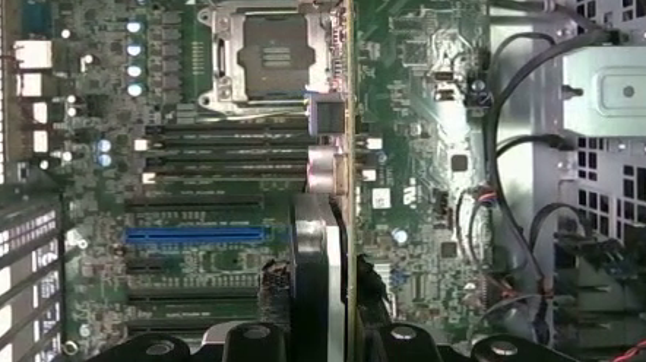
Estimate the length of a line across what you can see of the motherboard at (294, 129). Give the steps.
True span ≈ 29.8 cm
Opposite edges: (19, 141), (479, 122)
Span in pixels = √((479 - 19)² + (141 - 122)²) = 460 px
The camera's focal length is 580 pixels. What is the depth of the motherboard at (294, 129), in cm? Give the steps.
Depth = focal length × true span / span in pixels = 580 × 29.8 / 460 = 37.6 cm
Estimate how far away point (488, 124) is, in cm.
37.7
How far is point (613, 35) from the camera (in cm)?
33.0
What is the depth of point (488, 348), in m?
0.101
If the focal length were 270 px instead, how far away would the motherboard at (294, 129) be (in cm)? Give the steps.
Depth = focal length × true span / span in pixels = 270 × 29.8 / 460 = 17.5 cm
